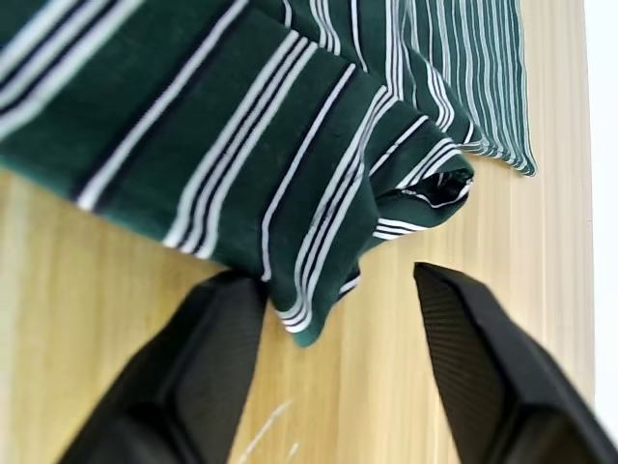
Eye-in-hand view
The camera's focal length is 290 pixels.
How far away does point (60,292) sit from the point where this was shot (mm)?
Answer: 74
Tell me how far into the scene point (356,166) sits, measured from the camera. Report lengths in mm.
Answer: 115
Which has more distance from the camera: point (375,408) or point (120,157)?
Answer: point (375,408)
What's the depth of point (372,296) in this frame (mm)?
Answer: 151
How far away does point (109,51) sit from the point where this was shot (mm)?
Answer: 73
Depth of point (485,236) from the viewer (mm)?
Answer: 249
Point (485,236) from point (375,408), distance (mm)?
Answer: 175
